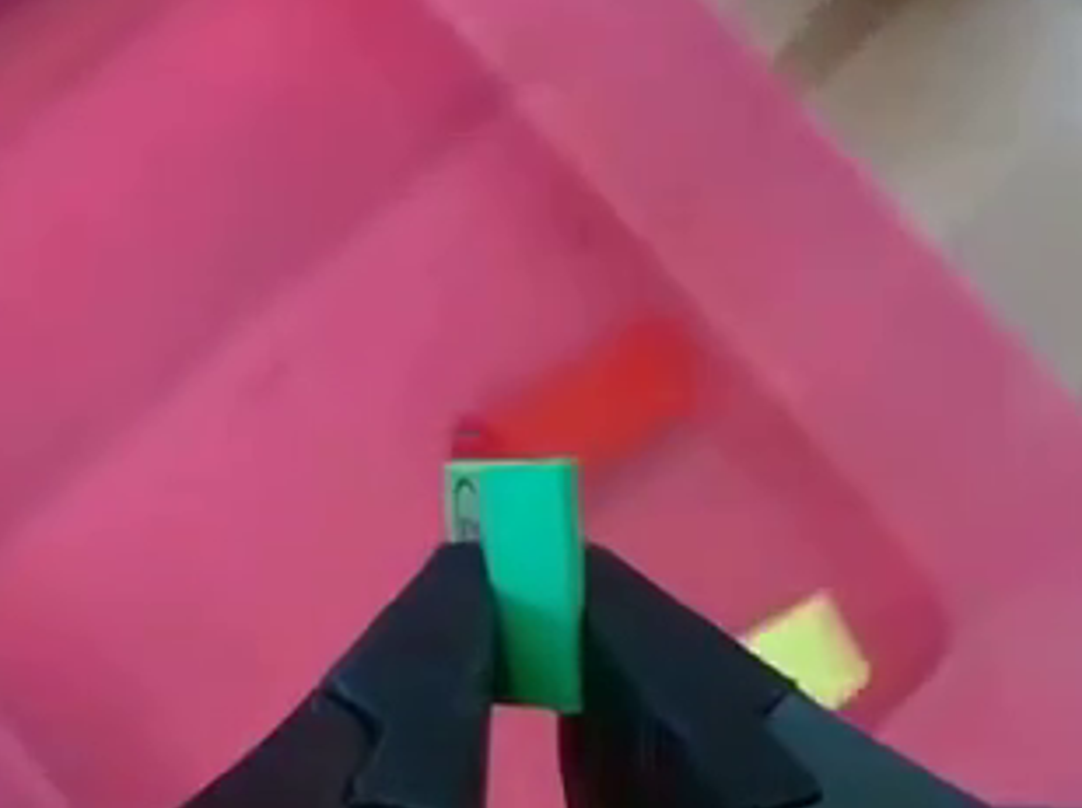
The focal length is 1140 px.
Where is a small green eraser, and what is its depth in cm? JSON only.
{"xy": [516, 554], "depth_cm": 9.6}
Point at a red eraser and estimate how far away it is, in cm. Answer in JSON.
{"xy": [583, 397], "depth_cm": 23.6}
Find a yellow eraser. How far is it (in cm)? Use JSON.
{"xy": [810, 652], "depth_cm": 23.2}
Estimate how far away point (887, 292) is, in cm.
20.0
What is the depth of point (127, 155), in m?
0.243
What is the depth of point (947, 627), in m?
0.244
